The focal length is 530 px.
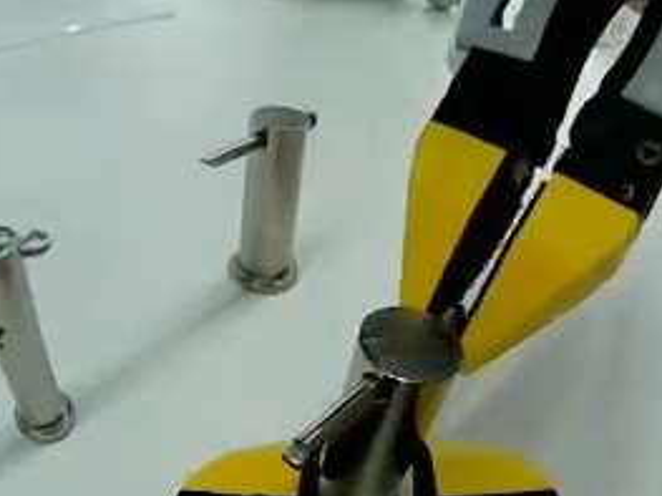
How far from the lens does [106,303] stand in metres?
0.176

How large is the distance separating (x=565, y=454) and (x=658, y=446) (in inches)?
1.67

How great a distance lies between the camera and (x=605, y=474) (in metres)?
0.147

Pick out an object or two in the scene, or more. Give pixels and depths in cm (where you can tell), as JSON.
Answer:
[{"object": "metal pin", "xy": [378, 396], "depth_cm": 9.3}, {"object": "cotter pin", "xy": [315, 431]}]

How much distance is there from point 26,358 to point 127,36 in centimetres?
40.5

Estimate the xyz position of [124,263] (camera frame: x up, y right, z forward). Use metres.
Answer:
(-0.007, -0.080, 0.195)

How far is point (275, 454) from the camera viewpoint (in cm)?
10.1

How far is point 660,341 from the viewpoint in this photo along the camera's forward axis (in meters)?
0.207

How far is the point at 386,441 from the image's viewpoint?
0.100 m

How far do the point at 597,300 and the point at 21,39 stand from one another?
48.8 cm

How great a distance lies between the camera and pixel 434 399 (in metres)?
0.095

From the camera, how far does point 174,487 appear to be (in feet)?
0.417

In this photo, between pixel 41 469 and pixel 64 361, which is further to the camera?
pixel 64 361

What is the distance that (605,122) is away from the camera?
98 mm

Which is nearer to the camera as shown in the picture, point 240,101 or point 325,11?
point 240,101

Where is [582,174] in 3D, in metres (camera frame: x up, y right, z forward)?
(0.014, 0.050, 0.097)

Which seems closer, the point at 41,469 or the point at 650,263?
the point at 41,469

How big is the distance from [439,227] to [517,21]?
0.177 feet
